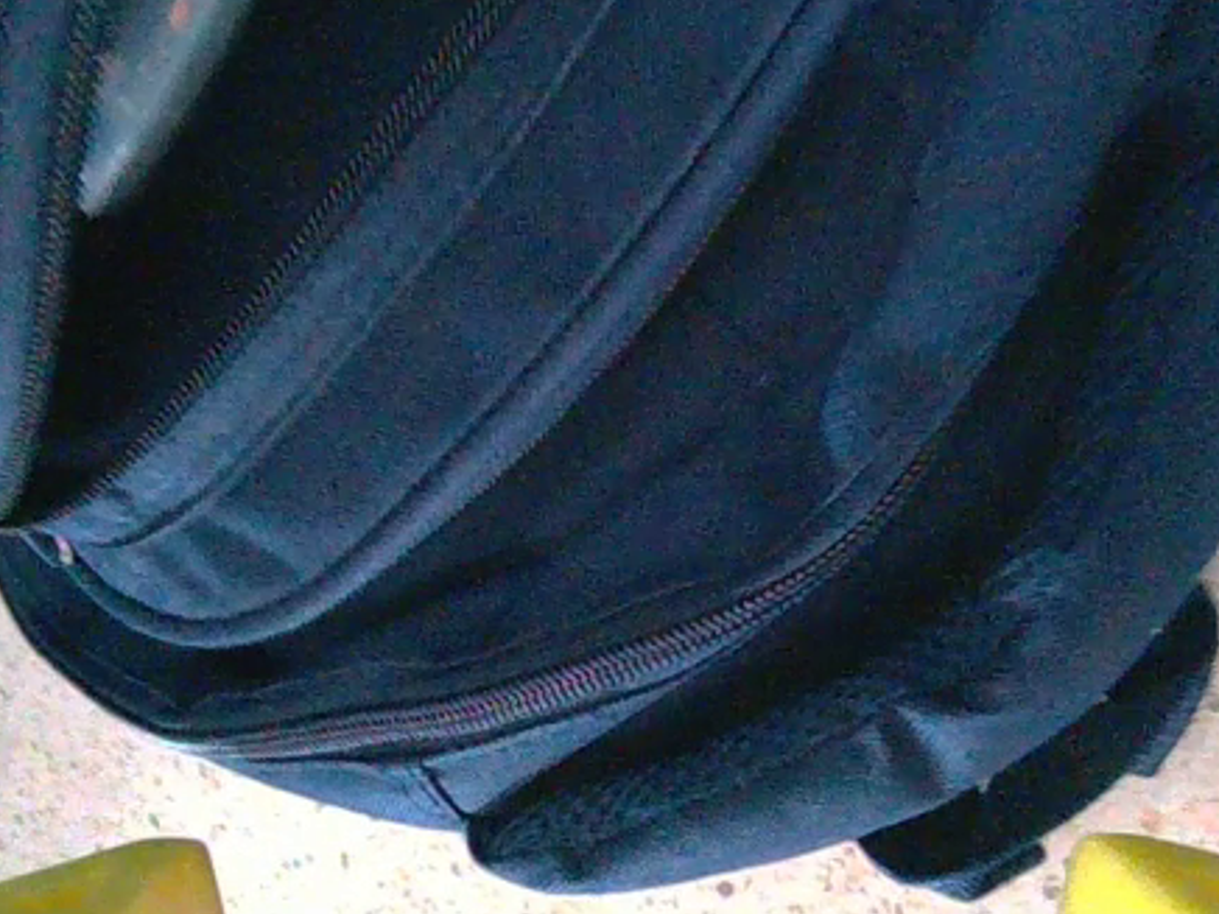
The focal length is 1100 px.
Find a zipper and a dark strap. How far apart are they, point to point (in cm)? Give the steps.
Zipper: at (222, 350), depth ≈ 15.2 cm
Dark strap: at (968, 842), depth ≈ 17.0 cm
Offset in the image plane ≈ 13.3 cm
Depth offset = 17.0 - 15.2 = 1.8 cm
Total distance = √(offset in the image plane² + depth offset²) = √(13.3² + 1.8²) = 13.4 cm
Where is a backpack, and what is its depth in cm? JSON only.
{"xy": [658, 406], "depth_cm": 14.5}
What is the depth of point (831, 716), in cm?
14.7
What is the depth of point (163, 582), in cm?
17.4
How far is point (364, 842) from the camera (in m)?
0.27
